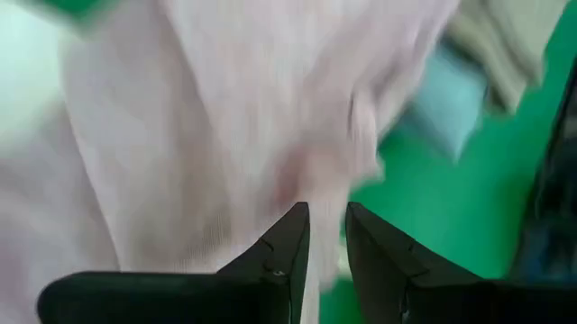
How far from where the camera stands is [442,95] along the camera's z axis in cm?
19.0

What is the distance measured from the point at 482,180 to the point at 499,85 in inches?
4.13

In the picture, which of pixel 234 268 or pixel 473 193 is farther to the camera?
pixel 473 193

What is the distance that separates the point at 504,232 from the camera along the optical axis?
279mm

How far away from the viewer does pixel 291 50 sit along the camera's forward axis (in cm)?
15.3

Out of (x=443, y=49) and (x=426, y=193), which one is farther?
(x=426, y=193)

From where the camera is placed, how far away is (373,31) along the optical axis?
6.16 inches

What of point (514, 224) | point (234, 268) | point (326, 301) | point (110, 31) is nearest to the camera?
point (234, 268)

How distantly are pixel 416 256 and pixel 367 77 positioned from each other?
11.7cm

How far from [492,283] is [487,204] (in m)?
0.289

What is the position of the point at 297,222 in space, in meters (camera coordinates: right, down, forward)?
(0.002, 0.017, 0.085)

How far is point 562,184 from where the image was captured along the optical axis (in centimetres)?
27.3

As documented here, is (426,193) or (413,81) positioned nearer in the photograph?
(413,81)

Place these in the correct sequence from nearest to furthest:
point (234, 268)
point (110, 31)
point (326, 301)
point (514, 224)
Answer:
point (234, 268) → point (110, 31) → point (326, 301) → point (514, 224)

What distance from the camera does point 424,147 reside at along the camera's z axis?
9.92 inches

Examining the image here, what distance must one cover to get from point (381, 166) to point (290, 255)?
187mm

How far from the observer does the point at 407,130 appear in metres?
0.222

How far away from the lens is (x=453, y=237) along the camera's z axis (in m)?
0.258

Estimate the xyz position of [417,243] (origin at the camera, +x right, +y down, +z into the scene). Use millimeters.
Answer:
(32, 20, 72)

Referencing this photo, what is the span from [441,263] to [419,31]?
0.467 ft

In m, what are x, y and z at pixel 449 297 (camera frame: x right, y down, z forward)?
(0.024, 0.020, 0.043)

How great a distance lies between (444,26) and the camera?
0.545 feet

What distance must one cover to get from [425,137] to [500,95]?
62mm
